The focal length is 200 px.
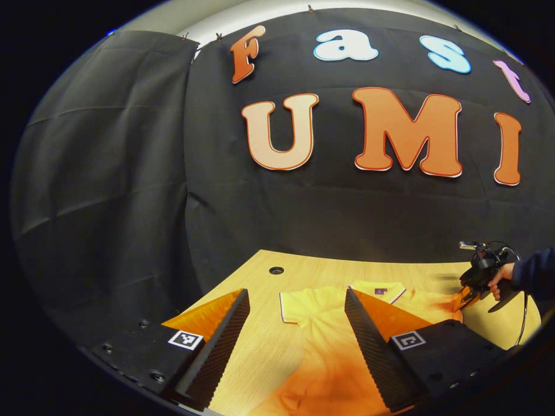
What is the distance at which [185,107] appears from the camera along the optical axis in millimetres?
719

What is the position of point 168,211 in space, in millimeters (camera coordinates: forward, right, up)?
(742, -474, -16)

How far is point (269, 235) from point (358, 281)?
424mm

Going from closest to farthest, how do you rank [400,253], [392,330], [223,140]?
[392,330] < [400,253] < [223,140]

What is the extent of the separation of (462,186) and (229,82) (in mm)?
1025

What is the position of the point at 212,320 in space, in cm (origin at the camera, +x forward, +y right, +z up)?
(9.3, -4.1, -7.6)

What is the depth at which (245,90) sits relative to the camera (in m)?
0.65

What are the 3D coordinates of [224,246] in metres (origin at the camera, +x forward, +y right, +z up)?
(0.835, -0.243, -0.196)

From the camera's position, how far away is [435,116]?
0.37 m

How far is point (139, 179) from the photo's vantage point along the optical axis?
0.62m

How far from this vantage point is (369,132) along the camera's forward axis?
0.50 m

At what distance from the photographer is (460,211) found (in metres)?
0.43

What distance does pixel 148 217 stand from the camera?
0.66 meters

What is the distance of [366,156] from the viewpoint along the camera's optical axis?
0.53m

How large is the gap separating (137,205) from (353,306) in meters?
0.80

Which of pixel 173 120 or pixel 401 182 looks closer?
pixel 401 182

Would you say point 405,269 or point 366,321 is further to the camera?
point 405,269

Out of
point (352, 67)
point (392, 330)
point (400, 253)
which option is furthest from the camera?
point (400, 253)

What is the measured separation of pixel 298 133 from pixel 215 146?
1.158 ft

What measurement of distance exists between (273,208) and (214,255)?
38.4 cm

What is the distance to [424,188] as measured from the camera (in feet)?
1.62

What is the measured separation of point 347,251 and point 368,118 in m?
0.53

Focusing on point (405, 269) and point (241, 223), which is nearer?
point (405, 269)
